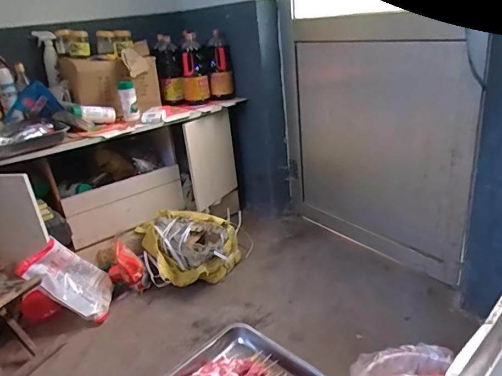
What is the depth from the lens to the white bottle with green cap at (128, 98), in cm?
148.6
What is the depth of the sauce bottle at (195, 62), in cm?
165.7
